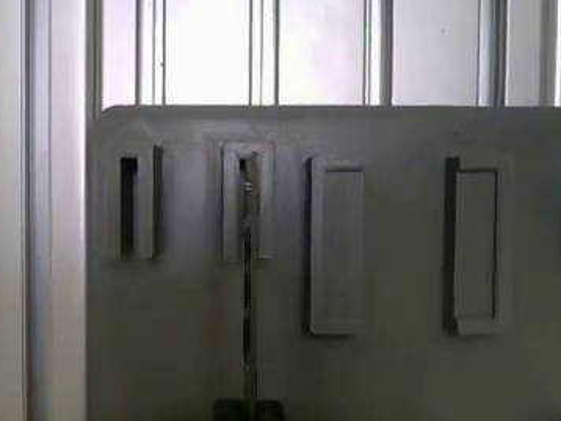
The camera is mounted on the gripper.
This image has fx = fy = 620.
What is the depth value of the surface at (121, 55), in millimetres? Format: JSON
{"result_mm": 211}
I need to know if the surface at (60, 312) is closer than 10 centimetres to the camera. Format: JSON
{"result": false}
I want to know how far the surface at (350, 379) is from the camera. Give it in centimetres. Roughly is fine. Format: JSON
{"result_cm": 21}
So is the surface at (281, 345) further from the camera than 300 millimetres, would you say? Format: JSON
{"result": false}
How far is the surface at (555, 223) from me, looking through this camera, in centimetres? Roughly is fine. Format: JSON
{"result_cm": 22}
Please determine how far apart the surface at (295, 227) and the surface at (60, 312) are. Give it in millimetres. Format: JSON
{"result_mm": 87}
